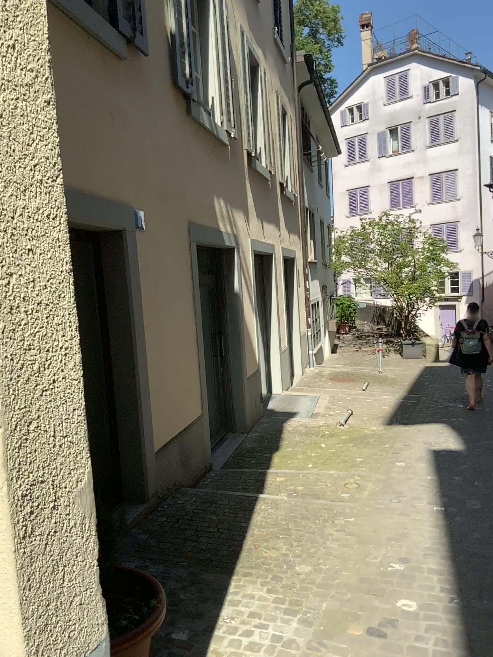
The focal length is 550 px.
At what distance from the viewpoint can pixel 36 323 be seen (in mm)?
1191

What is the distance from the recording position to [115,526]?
2.24 m

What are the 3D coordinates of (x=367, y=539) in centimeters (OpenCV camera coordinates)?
(80, 143, 367)

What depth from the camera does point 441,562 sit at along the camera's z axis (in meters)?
3.28

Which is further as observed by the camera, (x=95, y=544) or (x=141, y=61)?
(x=141, y=61)

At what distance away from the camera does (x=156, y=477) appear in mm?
4277

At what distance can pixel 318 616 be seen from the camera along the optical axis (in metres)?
2.69

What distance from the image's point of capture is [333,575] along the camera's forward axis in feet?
10.3

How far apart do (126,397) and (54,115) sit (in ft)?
9.85

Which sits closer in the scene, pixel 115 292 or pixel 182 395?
pixel 115 292

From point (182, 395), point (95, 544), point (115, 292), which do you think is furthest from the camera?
point (182, 395)

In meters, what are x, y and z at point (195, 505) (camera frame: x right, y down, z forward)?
(-0.42, 1.42, 4.34)

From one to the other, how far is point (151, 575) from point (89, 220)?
2.24m

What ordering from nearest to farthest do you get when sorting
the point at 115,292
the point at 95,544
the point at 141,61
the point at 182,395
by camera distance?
the point at 95,544 < the point at 115,292 < the point at 141,61 < the point at 182,395

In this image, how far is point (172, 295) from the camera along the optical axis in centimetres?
491

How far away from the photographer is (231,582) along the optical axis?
3.05 meters

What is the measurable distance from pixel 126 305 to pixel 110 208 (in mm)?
708

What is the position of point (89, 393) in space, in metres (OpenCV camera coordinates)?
(-1.16, 0.49, 4.03)

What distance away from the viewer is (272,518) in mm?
4066

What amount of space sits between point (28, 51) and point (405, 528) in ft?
12.1

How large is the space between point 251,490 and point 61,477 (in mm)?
3701

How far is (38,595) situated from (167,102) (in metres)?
4.61
